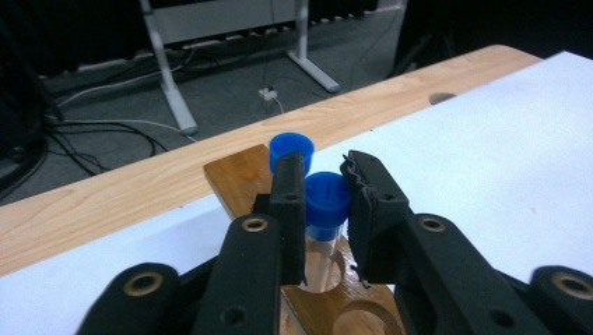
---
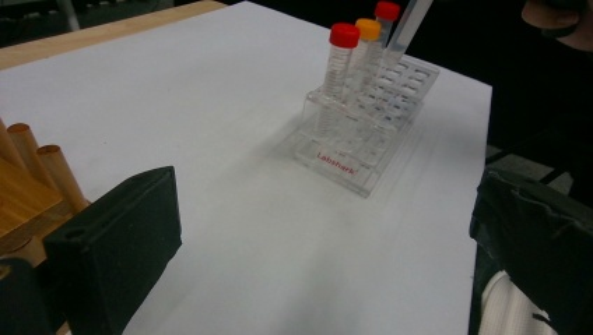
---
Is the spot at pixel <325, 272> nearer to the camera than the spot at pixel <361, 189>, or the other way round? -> The spot at pixel <325, 272> is closer.
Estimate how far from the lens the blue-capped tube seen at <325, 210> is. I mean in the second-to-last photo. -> The depth is 0.088 m.
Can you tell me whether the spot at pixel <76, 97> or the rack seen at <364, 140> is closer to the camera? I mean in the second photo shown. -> The rack seen at <364, 140>, by the look of it.
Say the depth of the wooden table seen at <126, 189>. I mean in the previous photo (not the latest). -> 0.283 m from the camera.
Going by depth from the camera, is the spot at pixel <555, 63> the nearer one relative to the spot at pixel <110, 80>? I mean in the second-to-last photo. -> Yes
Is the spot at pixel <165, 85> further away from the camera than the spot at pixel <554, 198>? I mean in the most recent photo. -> Yes
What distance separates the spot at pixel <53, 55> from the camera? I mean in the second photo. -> The spot at pixel <53, 55> sits about 0.403 m away.
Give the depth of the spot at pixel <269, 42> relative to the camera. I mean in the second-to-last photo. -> Close to 1.996 m.
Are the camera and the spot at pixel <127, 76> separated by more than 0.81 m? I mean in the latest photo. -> No
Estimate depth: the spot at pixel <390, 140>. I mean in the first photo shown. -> Its depth is about 0.309 m.
